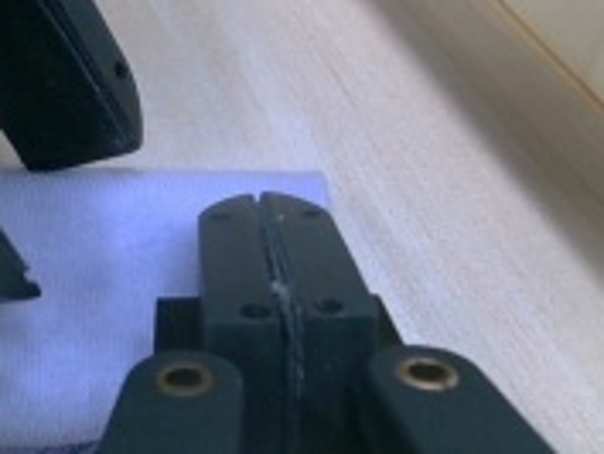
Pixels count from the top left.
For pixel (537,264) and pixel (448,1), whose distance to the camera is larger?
Pixel (448,1)
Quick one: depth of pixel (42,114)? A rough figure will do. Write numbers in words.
Eleven centimetres
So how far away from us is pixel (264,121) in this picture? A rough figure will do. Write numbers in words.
Sixteen centimetres
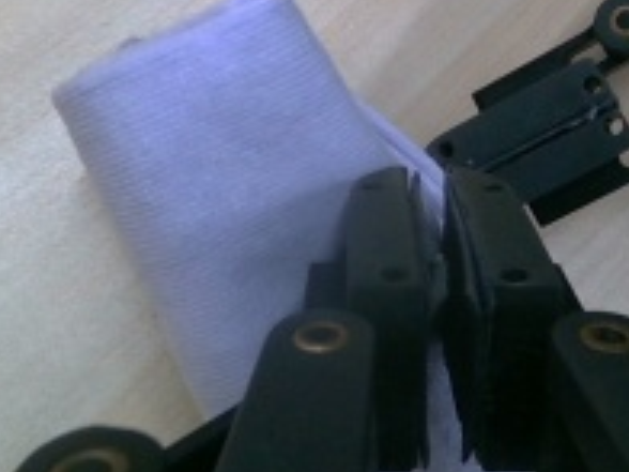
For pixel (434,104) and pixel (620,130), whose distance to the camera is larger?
Pixel (434,104)
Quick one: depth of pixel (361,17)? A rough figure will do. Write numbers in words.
Fifteen centimetres
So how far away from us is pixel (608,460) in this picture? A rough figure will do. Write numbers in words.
Five centimetres
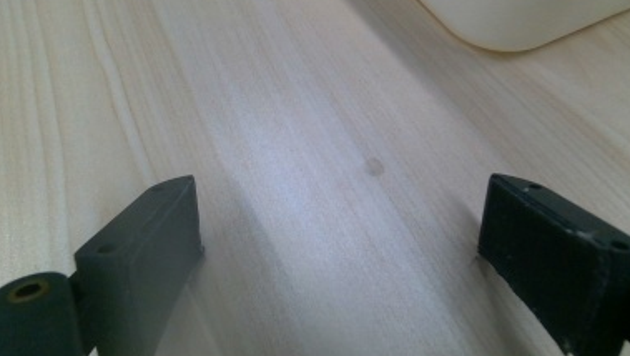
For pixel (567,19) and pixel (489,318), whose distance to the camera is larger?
Pixel (567,19)
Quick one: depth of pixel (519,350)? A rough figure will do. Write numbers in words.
Nine centimetres
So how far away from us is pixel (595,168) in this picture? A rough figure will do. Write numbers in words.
Twelve centimetres
